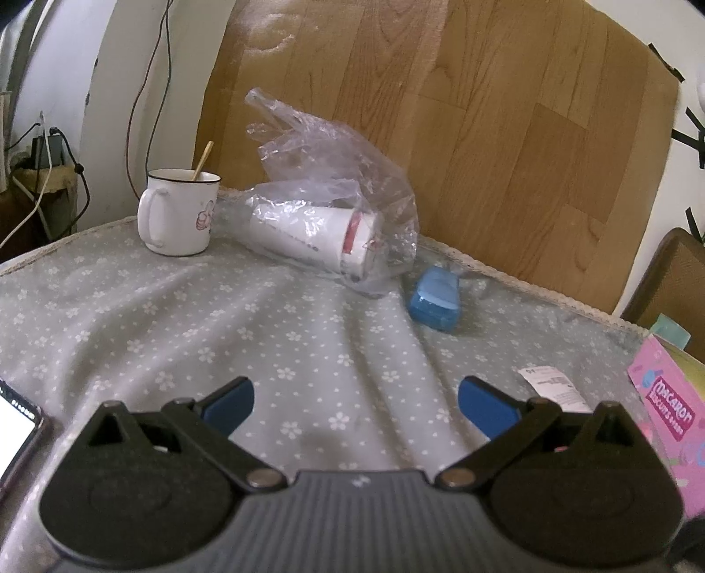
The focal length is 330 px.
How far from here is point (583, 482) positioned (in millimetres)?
48

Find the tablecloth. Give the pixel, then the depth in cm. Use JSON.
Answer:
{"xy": [220, 318], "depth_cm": 22.6}

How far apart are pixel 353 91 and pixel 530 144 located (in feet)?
0.82

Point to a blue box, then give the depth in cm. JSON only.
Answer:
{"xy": [436, 300], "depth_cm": 32.0}

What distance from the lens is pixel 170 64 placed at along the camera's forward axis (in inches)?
15.22

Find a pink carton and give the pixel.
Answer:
(670, 410)

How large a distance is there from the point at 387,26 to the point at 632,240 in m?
0.49

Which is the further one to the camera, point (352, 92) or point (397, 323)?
point (352, 92)

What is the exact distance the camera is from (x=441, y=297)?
0.33 meters

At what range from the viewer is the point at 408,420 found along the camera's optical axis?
194 millimetres

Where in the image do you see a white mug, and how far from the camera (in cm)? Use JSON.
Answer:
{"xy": [176, 218], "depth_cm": 28.7}

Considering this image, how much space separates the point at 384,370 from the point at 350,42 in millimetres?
424

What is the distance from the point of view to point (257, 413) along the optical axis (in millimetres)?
167

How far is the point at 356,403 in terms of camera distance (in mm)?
188

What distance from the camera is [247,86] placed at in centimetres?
39.7

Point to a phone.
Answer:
[16,430]

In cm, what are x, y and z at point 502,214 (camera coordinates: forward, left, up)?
(41.6, -19.7, 12.4)

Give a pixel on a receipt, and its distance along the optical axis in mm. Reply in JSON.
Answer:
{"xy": [553, 388], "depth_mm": 248}

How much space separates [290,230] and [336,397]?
8.63 inches

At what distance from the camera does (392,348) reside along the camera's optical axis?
0.851 feet

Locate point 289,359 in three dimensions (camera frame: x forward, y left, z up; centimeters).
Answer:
(21.8, 4.9, -3.9)

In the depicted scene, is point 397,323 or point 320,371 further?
point 397,323

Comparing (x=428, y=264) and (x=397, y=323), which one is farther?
(x=428, y=264)
